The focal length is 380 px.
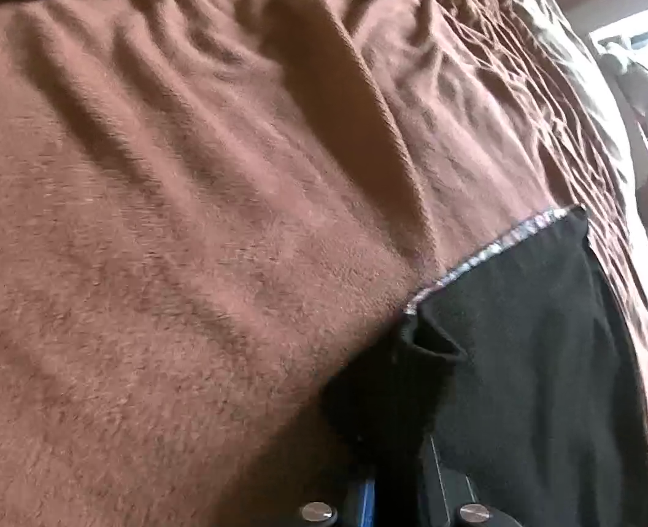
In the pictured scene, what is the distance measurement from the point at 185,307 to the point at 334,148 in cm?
9.0

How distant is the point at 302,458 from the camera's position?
9.6 centimetres

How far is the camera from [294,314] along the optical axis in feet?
0.37

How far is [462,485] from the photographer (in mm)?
79

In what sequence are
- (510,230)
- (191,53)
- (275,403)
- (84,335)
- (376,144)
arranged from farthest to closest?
(510,230) → (376,144) → (191,53) → (275,403) → (84,335)

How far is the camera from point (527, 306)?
195 mm

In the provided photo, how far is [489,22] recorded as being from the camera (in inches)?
16.73

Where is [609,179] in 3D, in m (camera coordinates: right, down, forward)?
(0.499, -0.183, 0.527)

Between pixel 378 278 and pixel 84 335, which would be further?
pixel 378 278

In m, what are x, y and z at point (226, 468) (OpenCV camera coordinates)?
(-0.027, 0.050, 0.083)

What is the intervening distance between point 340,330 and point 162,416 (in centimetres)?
6.2

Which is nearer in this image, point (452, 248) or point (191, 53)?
point (191, 53)

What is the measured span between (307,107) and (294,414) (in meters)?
0.12

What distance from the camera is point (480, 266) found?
0.586ft

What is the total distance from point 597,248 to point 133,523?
49.0 centimetres

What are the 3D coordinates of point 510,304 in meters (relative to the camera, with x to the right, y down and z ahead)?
(0.101, 0.020, 0.185)

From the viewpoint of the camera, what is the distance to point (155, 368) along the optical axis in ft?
0.27

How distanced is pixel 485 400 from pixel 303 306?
0.322 feet

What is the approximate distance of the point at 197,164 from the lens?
0.366 ft

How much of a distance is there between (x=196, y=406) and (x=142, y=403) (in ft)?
0.05

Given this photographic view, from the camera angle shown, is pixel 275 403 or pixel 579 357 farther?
pixel 579 357

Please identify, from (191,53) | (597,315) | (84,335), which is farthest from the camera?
(597,315)

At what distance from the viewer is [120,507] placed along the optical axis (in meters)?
0.06
